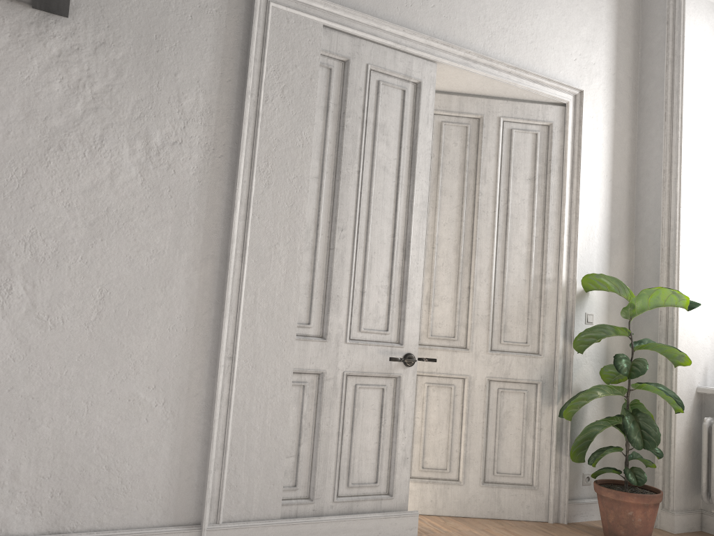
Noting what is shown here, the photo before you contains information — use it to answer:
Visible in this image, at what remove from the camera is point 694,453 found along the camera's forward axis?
13.6 ft

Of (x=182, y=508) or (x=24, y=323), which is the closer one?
(x=24, y=323)

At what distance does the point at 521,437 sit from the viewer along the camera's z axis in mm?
4074

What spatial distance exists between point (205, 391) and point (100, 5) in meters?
1.91

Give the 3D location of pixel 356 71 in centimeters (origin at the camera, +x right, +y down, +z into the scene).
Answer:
(0, -116, 356)

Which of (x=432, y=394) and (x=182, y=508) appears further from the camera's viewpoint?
(x=432, y=394)

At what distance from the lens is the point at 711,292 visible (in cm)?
432

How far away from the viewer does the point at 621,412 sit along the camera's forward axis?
4083 mm

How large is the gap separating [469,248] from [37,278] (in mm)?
2615

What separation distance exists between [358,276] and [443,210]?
0.99 m

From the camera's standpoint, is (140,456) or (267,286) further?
(267,286)

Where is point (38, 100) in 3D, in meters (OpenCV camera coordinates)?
(-1.43, -0.78, 2.78)

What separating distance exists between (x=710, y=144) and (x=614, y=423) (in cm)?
214

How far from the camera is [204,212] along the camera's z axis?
122 inches

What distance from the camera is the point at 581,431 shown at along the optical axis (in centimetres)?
417

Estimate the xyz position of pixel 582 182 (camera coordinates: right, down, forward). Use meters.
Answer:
(1.58, -0.63, 4.32)

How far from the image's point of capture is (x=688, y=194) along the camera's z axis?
4.27 meters

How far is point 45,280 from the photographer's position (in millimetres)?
2747

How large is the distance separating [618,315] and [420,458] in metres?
1.75

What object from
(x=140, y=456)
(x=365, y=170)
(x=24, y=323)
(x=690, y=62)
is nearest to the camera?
(x=24, y=323)

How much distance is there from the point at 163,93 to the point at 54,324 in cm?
121

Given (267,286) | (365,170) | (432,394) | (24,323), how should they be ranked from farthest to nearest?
1. (432,394)
2. (365,170)
3. (267,286)
4. (24,323)

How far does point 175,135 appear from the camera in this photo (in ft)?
10.00
